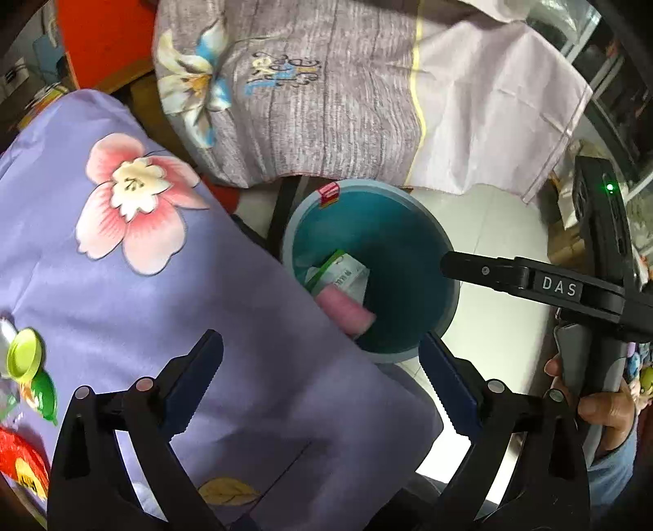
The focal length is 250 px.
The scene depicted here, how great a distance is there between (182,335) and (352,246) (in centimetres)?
35.0

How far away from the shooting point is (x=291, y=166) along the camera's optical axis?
30.2 centimetres

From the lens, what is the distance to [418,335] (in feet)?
0.950

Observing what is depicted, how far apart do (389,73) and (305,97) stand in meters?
0.175

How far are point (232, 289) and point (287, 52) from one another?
424mm

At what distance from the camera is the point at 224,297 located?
167 mm

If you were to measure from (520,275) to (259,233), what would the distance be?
70.1 centimetres

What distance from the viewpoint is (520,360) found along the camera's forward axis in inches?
29.74

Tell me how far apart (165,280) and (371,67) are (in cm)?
44.5

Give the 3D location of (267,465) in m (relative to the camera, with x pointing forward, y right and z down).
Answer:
(0.131, -0.036, 0.139)

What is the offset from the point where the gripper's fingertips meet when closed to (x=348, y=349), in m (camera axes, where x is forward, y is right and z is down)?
(0.050, 0.022, 0.029)

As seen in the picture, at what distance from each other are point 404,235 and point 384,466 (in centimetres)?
31.8

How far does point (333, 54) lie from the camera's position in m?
0.334

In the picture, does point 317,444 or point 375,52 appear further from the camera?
point 375,52

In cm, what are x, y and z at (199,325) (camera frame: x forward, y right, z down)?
(15.7, -8.4, 4.2)

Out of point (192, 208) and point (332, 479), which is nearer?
point (332, 479)

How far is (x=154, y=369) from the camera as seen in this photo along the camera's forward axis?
5.43 inches

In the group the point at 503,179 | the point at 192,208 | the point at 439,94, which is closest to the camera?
the point at 192,208

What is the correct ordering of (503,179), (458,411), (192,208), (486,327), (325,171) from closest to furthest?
(458,411), (192,208), (325,171), (503,179), (486,327)

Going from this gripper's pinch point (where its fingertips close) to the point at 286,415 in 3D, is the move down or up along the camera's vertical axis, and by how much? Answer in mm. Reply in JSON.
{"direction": "down", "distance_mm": 66}

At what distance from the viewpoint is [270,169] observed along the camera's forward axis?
1.092 feet

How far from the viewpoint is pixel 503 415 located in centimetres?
4.9

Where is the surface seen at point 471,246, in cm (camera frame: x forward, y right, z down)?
(90.5, 62.9, -7.5)

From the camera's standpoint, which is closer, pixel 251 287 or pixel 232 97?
pixel 251 287

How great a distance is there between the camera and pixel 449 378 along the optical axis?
0.255 feet

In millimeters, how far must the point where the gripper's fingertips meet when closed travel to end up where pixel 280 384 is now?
57

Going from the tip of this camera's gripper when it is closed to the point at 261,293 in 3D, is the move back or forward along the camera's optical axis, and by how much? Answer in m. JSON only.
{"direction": "forward", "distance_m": 0.046}
